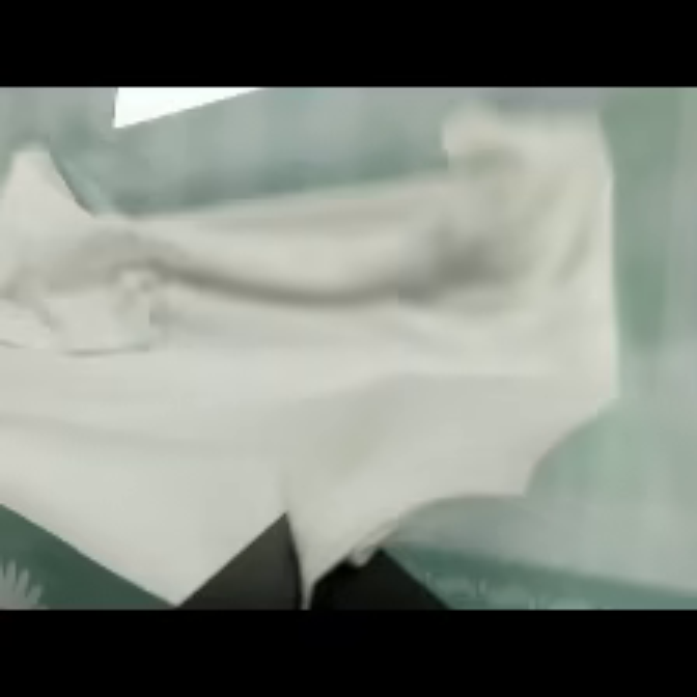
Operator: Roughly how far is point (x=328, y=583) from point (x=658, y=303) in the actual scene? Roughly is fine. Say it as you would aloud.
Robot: eleven inches
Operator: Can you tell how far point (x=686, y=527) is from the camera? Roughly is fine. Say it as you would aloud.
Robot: fourteen inches
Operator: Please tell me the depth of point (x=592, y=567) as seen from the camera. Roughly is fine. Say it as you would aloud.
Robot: fifteen inches
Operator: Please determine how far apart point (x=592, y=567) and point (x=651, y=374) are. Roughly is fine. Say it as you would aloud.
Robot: four inches
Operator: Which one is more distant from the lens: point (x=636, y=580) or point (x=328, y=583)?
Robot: point (x=636, y=580)
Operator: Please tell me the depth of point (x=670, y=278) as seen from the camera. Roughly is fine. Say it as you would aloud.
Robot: fourteen inches
